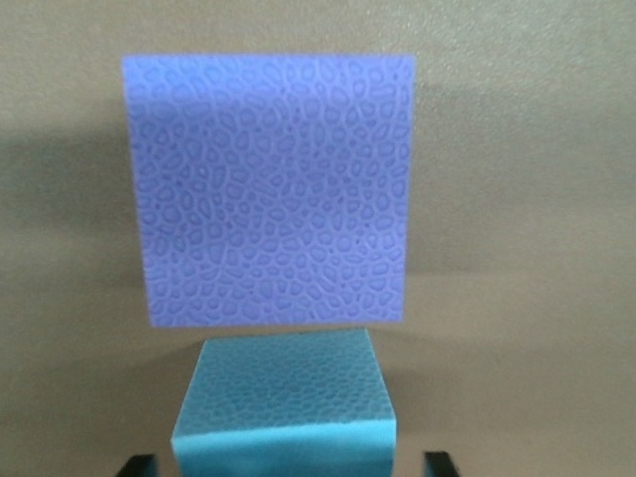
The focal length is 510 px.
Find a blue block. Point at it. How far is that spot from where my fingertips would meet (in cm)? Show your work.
Where the fingertips would meet: at (291, 471), depth ≈ 16.4 cm
Blue block: at (285, 433), depth ≈ 12.9 cm
Ahead = object depth - fingertip depth = 12.9 - 16.4 = -3.5 cm
Right of the fingertips ≈ 0.1 cm
Down from the fingertips ≈ -2.2 cm
Total distance = √(ahead² + right² + down²) = √((-3.5)² + 0.1² + (-2.2)²) = 4.1 cm
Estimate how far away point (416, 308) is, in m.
0.185
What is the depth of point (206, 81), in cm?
9.8
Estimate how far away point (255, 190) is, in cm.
10.6
